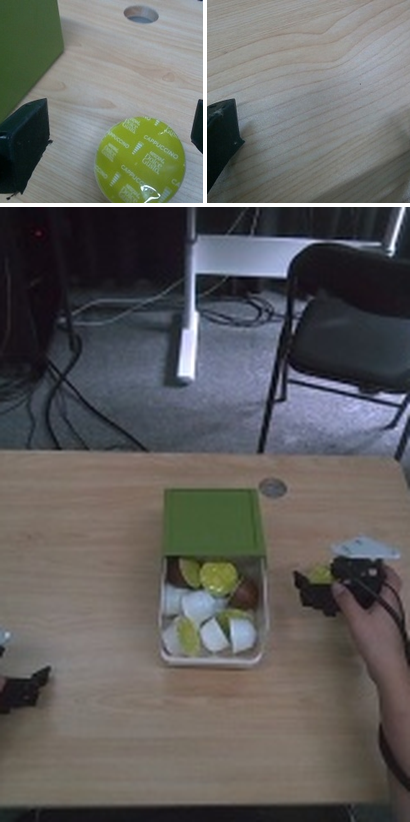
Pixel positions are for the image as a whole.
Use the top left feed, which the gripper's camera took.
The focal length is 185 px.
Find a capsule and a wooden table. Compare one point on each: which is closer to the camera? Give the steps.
Capsule: at (139, 157), depth: about 11.1 cm
Wooden table: at (194, 72), depth: about 19.8 cm
Depths: 11.1 < 19.8
Closer: capsule
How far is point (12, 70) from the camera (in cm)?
14.2
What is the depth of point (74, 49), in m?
0.213
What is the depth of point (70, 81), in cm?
18.3
